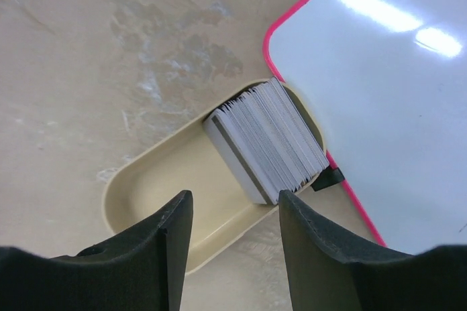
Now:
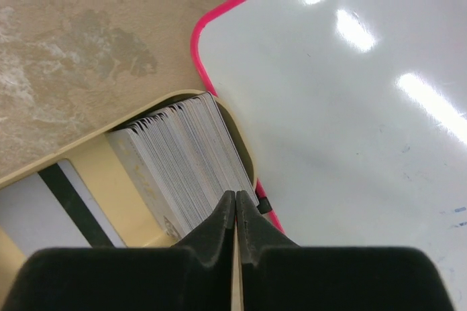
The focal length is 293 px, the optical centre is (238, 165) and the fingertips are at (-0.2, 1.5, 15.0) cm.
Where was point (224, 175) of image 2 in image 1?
[295, 140]
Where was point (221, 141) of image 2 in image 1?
[289, 113]
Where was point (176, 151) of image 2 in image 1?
[254, 123]
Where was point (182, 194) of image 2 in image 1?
[262, 155]
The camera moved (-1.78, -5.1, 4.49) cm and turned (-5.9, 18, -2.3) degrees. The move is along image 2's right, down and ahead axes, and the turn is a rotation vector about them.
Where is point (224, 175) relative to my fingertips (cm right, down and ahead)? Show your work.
Same point in image 1: (295, 140)
Lens distortion: small
With the camera's turn undone = (295, 140) rotated by (5.9, -18, 2.3) degrees = (204, 110)
Disparity in y = 110 - 175 = -65 px
Pixels from centre = 110 - 165 = -55 px
Depth = (focal length · move down - pixels from centre · move ahead) / disparity = (293 · (-5.1) - (-55) · 4.49) / (-65) = (-1494.3 - (-246.95)) / (-65) = -1247.35 / (-65) = 19.2 cm
Right of the camera = (x - centre x) · depth / focal length = (224 - 238) · 19.2 / 293 = -0.9 cm
Down from the camera = (y - centre y) · depth / focal length = (175 - 165) · 19.2 / 293 = 0.7 cm
Offset = (right, down, depth) - fingertips = (-0.9, 0.7, 19.2) - (-0.2, 1.5, 15.0) = (-0.7, -0.8, 4.2) cm
Is that point where the fingertips would close? no
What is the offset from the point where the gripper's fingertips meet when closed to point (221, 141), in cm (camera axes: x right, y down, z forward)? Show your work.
Same point in image 1: (289, 113)
Lens distortion: small
With the camera's turn undone = (289, 113) rotated by (5.9, -18, 2.3) degrees = (199, 82)
Disparity in y = 82 - 141 = -59 px
Pixels from centre = 82 - 165 = -83 px
Depth = (focal length · move down - pixels from centre · move ahead) / disparity = (293 · (-5.1) - (-83) · 4.49) / (-59) = (-1494.3 - (-372.67)) / (-59) = -1121.63 / (-59) = 19.0 cm
Right of the camera = (x - centre x) · depth / focal length = (221 - 238) · 19.0 / 293 = -1.1 cm
Down from the camera = (y - centre y) · depth / focal length = (141 - 165) · 19.0 / 293 = -1.6 cm
Offset = (right, down, depth) - fingertips = (-1.1, -1.6, 19.0) - (-0.2, 1.5, 15.0) = (-0.9, -3.1, 4.0) cm
Is that point where the fingertips would close? no
